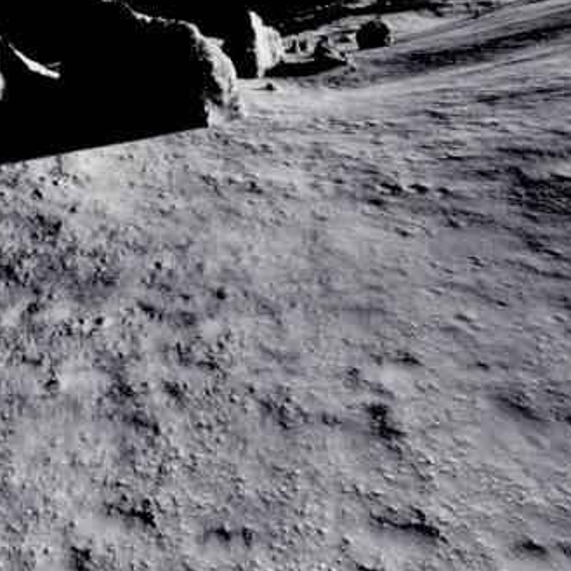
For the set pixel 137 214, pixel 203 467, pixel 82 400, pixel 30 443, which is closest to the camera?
pixel 203 467

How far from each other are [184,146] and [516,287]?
68.8 ft

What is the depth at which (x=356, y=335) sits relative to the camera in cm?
1217

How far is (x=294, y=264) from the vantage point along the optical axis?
15.9m

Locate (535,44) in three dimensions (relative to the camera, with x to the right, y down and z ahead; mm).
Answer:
(25363, -24431, 60096)

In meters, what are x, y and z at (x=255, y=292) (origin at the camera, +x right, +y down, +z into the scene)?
(-0.81, 0.22, 14.70)

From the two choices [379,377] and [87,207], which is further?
[87,207]

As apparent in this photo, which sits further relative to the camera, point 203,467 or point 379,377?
point 379,377

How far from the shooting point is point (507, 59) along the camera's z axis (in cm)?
5655

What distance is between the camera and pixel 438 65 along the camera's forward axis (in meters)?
66.1

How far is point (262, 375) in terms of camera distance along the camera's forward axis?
36.8 feet

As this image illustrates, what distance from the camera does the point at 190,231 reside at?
19069 millimetres

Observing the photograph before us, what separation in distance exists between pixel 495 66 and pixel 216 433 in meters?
51.9

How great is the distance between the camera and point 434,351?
444 inches

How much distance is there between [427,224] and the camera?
17.3 meters

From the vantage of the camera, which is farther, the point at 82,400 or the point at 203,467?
the point at 82,400

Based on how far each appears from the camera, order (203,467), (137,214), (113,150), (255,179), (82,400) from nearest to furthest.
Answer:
(203,467) → (82,400) → (137,214) → (255,179) → (113,150)

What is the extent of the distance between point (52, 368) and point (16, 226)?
10.6 metres

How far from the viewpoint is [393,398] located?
10.1m

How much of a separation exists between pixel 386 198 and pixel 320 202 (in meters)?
2.32

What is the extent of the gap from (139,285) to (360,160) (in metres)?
12.6

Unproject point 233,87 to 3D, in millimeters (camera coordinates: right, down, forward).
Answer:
(-3332, -12193, 35384)

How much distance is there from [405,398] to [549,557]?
12.0ft
